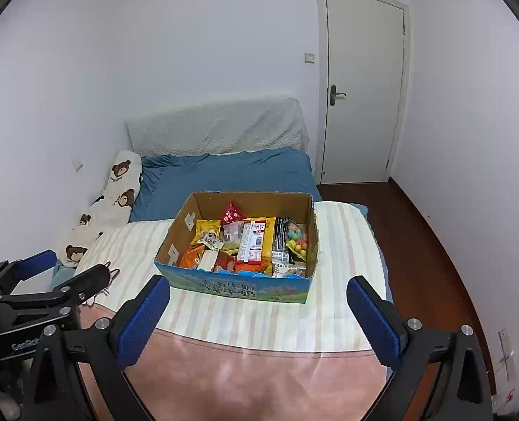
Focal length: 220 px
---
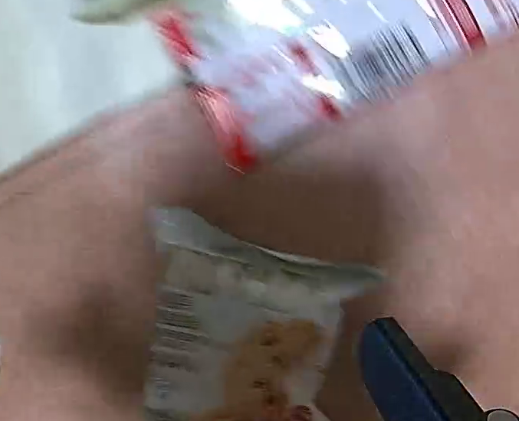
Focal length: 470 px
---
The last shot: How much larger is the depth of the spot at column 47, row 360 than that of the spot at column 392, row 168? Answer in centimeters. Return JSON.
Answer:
{"answer_cm": 3}
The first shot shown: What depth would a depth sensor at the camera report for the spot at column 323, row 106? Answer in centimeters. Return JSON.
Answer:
{"answer_cm": 180}
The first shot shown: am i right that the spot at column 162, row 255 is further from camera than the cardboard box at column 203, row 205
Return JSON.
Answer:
{"answer": false}
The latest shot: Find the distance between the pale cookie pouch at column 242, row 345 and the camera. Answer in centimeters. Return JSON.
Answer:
{"answer_cm": 20}
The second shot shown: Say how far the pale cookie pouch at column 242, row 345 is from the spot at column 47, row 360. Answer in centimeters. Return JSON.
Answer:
{"answer_cm": 10}
